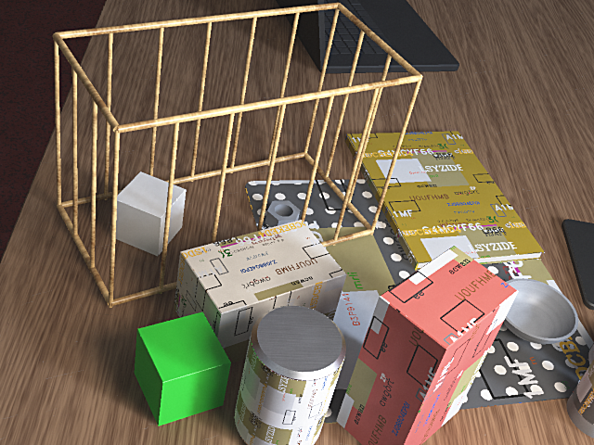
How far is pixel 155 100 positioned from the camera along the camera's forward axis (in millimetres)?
815

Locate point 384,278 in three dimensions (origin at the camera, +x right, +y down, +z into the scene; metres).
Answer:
(0.092, 0.059, 0.850)

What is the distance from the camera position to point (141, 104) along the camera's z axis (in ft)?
3.328

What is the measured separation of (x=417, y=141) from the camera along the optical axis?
1038 millimetres

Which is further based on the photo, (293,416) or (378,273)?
(378,273)

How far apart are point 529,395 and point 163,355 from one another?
348 millimetres

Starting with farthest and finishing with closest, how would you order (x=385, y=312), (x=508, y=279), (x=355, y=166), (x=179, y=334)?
(x=508, y=279)
(x=355, y=166)
(x=179, y=334)
(x=385, y=312)

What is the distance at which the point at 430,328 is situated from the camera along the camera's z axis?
1.918 feet

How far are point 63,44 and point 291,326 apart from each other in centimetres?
31.4

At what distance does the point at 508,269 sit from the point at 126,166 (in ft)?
1.443

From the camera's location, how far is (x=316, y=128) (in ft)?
3.418

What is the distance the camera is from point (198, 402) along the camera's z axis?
0.675 metres

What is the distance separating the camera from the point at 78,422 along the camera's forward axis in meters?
0.660

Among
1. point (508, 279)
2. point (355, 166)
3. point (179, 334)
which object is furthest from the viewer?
point (508, 279)

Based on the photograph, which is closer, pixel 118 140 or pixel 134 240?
pixel 118 140

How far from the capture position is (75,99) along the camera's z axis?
70.6cm

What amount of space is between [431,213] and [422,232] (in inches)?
1.48

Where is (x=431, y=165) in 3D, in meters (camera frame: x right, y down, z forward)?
(0.165, -0.070, 1.002)

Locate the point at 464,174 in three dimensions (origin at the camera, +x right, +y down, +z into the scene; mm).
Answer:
(206, -59, 1000)

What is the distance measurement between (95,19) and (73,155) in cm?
212.9

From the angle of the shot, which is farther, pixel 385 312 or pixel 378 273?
pixel 378 273

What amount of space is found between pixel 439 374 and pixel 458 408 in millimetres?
145

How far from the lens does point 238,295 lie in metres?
0.691
